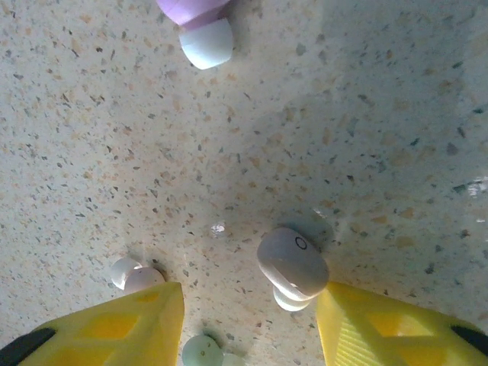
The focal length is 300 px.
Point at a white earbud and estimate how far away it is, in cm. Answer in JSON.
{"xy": [292, 265], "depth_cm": 7.9}
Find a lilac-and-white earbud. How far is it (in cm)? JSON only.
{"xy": [203, 30], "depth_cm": 6.3}
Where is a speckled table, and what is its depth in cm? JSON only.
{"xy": [366, 113], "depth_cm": 6.8}
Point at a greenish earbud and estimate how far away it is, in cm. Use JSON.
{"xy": [203, 353], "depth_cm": 12.1}
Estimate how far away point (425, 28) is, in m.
0.06
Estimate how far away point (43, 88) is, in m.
0.10
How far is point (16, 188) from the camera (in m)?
0.14
